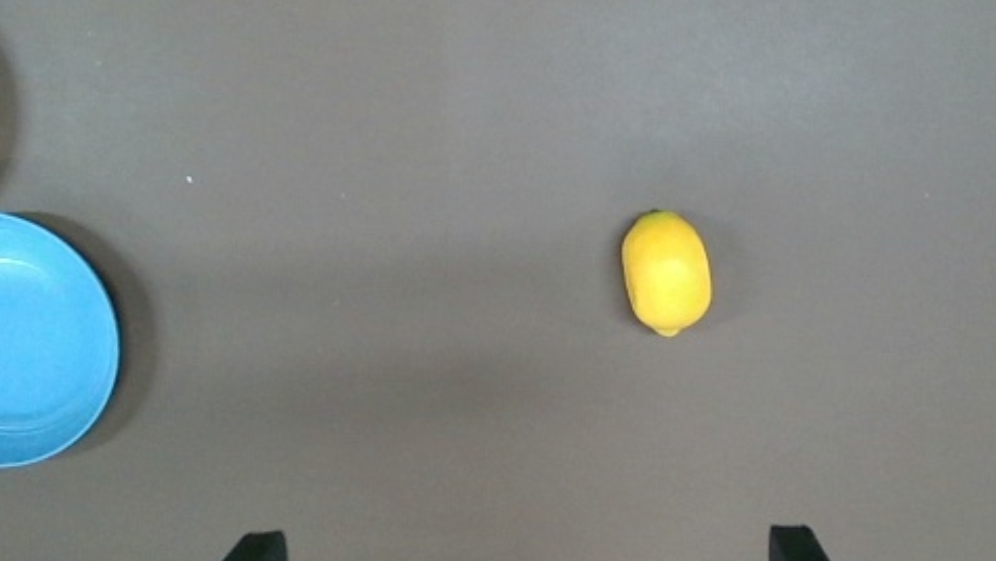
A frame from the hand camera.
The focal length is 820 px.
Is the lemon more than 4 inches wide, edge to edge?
no
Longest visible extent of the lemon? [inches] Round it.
3
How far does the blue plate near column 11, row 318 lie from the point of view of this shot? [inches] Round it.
25
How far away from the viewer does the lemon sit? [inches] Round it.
22
